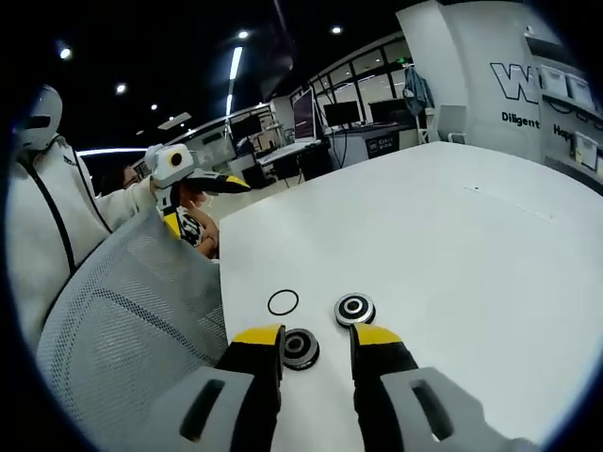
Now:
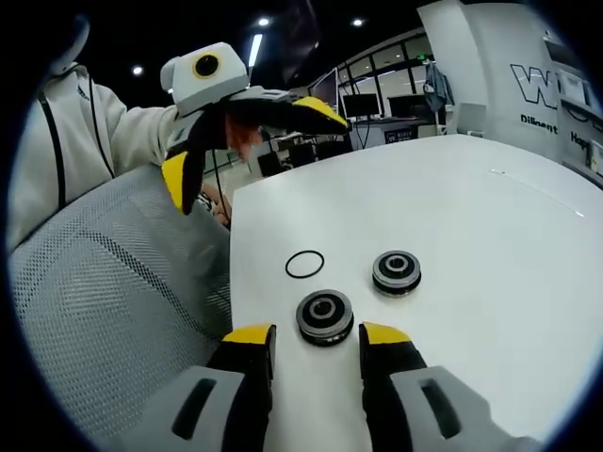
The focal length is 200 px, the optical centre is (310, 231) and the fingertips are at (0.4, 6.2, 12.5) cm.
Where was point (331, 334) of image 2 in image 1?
[301, 362]
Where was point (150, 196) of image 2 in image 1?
[145, 244]
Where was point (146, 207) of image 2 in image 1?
[143, 256]
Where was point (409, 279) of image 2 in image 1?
[364, 317]
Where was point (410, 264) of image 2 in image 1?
[364, 305]
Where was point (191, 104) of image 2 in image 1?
[167, 181]
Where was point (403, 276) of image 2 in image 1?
[358, 316]
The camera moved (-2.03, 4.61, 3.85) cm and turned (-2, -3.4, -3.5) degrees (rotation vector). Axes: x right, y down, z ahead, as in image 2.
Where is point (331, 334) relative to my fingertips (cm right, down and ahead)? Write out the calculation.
Match in image 1: (301, 362)
Lens distortion: too large to triangulate
Estimated depth ≈ 12.3 cm
Right of the camera ≈ 1.4 cm
Down from the camera ≈ 7.0 cm
Offset = (right, down, depth) - fingertips = (1.4, 7.0, 12.3) - (0.4, 6.2, 12.5) = (1.0, 0.8, -0.2) cm
Between the fingers? yes
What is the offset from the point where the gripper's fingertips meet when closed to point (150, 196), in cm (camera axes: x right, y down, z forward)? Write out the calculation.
Match in image 1: (145, 244)
Lens distortion: too large to triangulate
Estimated depth ≈ 20.2 cm
Right of the camera ≈ -21.5 cm
Down from the camera ≈ -4.7 cm
Offset = (right, down, depth) - fingertips = (-21.5, -4.7, 20.2) - (0.4, 6.2, 12.5) = (-21.9, -10.9, 7.7) cm
Between the fingers? no
